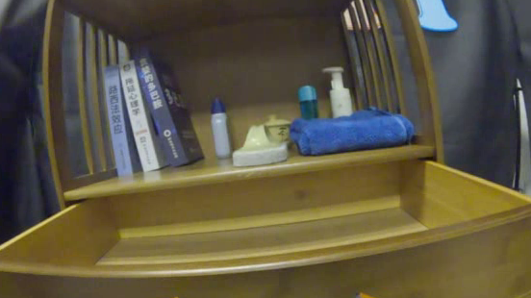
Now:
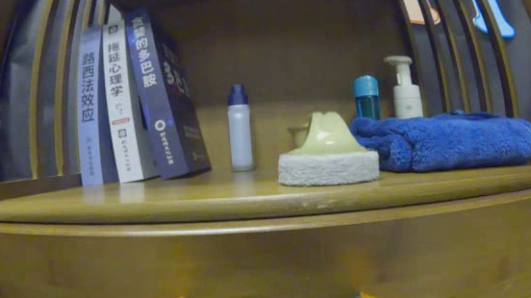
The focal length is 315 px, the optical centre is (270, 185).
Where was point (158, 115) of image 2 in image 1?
[165, 127]
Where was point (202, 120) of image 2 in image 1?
[195, 123]
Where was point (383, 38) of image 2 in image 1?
[328, 49]
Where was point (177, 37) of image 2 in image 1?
[172, 63]
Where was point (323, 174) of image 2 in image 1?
[253, 160]
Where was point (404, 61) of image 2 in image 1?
[337, 70]
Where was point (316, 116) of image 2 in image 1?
[251, 129]
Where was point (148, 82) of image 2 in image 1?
[156, 105]
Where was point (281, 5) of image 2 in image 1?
[247, 29]
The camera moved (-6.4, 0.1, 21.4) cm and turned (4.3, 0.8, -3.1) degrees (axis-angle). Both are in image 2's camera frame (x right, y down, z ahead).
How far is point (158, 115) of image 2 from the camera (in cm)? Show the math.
Match in image 1: (165, 127)
Lens distortion: too large to triangulate
Estimated depth ≈ 35.2 cm
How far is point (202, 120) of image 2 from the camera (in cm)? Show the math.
Match in image 1: (195, 123)
Lens distortion: too large to triangulate
Estimated depth ≈ 51.6 cm
